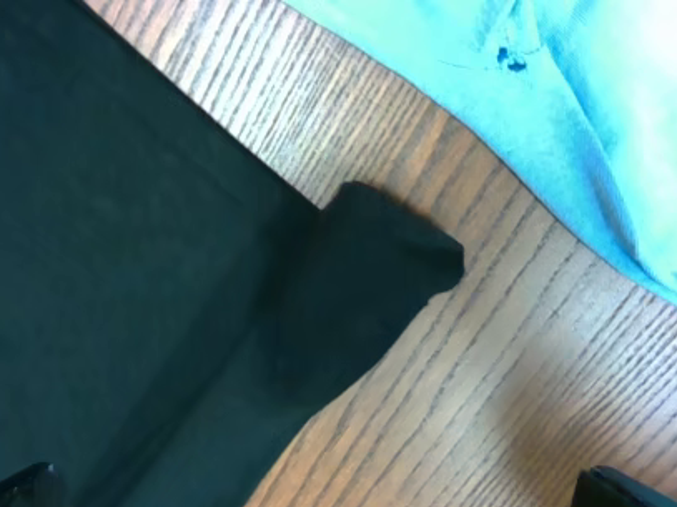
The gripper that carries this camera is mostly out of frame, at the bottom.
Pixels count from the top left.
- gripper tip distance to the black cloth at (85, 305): 17.6 cm
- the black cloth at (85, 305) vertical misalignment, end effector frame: 3.0 cm down
